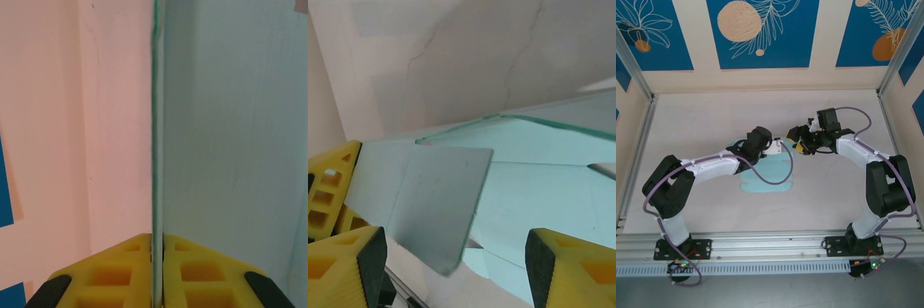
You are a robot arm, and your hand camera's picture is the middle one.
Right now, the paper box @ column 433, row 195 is 17 millimetres from the gripper tips.
